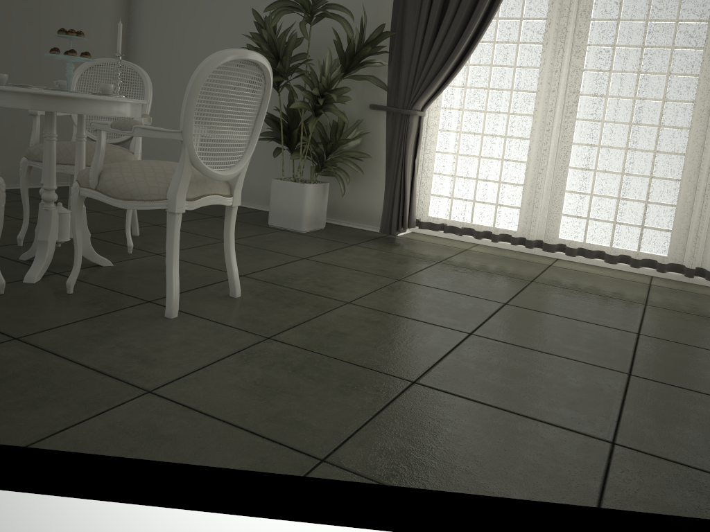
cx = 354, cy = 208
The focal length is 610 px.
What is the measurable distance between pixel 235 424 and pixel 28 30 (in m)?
4.57

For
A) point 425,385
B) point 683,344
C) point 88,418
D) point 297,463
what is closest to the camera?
point 297,463

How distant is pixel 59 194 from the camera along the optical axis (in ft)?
16.5

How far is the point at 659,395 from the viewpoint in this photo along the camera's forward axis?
83.2 inches

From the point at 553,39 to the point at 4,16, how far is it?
165 inches

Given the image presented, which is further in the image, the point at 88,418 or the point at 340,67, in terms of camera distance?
the point at 340,67

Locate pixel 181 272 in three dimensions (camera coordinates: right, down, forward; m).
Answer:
(-0.87, 0.32, 3.05)

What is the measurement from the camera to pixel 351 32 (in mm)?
4151

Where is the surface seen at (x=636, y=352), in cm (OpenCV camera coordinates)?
(116, 60, 253)

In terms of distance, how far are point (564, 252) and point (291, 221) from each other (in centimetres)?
191

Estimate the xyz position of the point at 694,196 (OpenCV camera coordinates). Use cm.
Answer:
(207, -7, 373)

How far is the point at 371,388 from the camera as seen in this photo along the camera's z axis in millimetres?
1935

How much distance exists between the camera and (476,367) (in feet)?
7.21

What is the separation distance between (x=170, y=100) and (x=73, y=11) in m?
1.09

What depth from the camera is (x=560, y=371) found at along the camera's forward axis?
224 cm

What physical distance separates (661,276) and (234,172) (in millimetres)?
3042

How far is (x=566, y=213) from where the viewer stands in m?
4.09

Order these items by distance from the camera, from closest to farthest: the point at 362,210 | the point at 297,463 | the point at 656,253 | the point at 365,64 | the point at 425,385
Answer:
the point at 297,463, the point at 425,385, the point at 656,253, the point at 365,64, the point at 362,210

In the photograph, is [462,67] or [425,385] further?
[462,67]

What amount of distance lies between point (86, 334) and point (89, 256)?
0.91m

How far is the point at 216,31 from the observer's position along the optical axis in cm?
536

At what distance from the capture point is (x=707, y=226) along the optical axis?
3712mm
